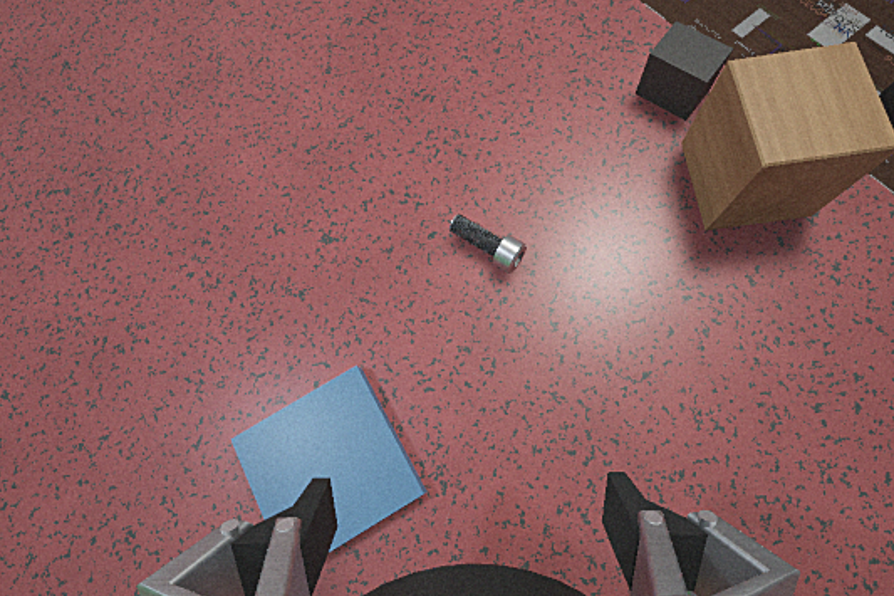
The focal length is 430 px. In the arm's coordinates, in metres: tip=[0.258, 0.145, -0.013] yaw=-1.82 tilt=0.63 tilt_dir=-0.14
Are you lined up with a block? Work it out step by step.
Block: at (785, 135)
Where the gripper would land, going straight down: (482, 483)
Offset right in the picture ~ 0.142 m
Offset up in the picture ~ 0.149 m
Picture right, in the arm's axes = (cos(yaw), sin(yaw)) = (cos(-1.82), sin(-1.82)) = (-0.247, -0.969)
Picture up, in the arm's axes = (-sin(yaw), cos(yaw)) = (0.969, -0.247)
Move = offset right * picture right + offset up * picture up = 0.142 * (-0.247, -0.969) + 0.149 * (0.969, -0.247) = (0.109, -0.174) m
Target = tip + move = (0.258, 0.145) + (0.109, -0.174) = (0.367, -0.029) m
Distance to move = sqrt(0.109**2 + (-0.174)**2) = 0.205 m
Lined up (within 0.02 m)? 0.205 >= 0.02, so no
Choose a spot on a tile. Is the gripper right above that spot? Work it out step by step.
Tile: at (334, 447)
Where the gripper would land, going straight down: (482, 483)
Offset right in the picture ~ -0.074 m
Offset up in the picture ~ 0.019 m
Picture right, in the arm's axes = (cos(yaw), sin(yaw)) = (cos(-1.82), sin(-1.82)) = (-0.247, -0.969)
Picture up, in the arm's axes = (-sin(yaw), cos(yaw)) = (0.969, -0.247)
Move = offset right * picture right + offset up * picture up = -0.074 * (-0.247, -0.969) + 0.019 * (0.969, -0.247) = (0.037, 0.067) m
Target = tip + move = (0.258, 0.145) + (0.037, 0.067) = (0.295, 0.212) m
Distance to move = sqrt(0.037**2 + 0.067**2) = 0.077 m
Lined up (within 0.02 m)? 0.077 >= 0.02, so no
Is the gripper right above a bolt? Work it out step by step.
Bolt: at (490, 244)
Where the gripper would land, going straight down: (482, 483)
Offset right in the picture ~ 0.009 m
Offset up in the picture ~ 0.126 m
Picture right, in the arm's axes = (cos(yaw), sin(yaw)) = (cos(-1.82), sin(-1.82)) = (-0.247, -0.969)
Picture up, in the arm's axes = (-sin(yaw), cos(yaw)) = (0.969, -0.247)
Move = offset right * picture right + offset up * picture up = 0.009 * (-0.247, -0.969) + 0.126 * (0.969, -0.247) = (0.120, -0.040) m
Target = tip + move = (0.258, 0.145) + (0.120, -0.040) = (0.378, 0.105) m
Distance to move = sqrt(0.120**2 + (-0.040)**2) = 0.126 m
Lined up (within 0.02 m)? 0.126 >= 0.02, so no
